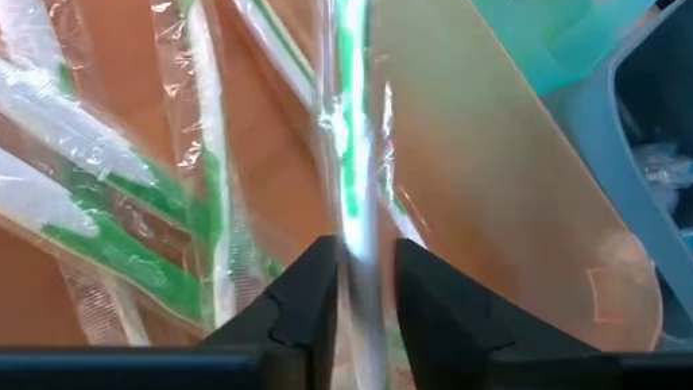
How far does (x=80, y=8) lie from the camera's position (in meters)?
0.130

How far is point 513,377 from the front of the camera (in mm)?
51

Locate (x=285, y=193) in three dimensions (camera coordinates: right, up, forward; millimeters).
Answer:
(-22, 1, 153)

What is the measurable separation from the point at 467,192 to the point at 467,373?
0.127m

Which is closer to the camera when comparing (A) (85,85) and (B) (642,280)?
(A) (85,85)

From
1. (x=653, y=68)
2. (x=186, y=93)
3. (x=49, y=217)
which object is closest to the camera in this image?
(x=49, y=217)

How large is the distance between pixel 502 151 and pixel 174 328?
0.417 feet

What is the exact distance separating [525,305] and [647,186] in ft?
0.212

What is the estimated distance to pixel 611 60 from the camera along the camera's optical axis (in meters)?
0.154

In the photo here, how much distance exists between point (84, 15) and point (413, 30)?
111mm

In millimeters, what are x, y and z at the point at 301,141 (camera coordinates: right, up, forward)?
(-17, 20, 161)

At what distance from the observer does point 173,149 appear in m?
0.132

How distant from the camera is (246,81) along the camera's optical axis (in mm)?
154

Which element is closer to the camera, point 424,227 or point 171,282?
point 171,282

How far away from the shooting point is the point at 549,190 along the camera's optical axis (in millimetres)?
162

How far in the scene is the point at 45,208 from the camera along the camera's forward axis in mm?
108

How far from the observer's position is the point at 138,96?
13.2 cm

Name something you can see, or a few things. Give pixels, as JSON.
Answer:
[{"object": "green toothbrush", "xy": [348, 142]}]
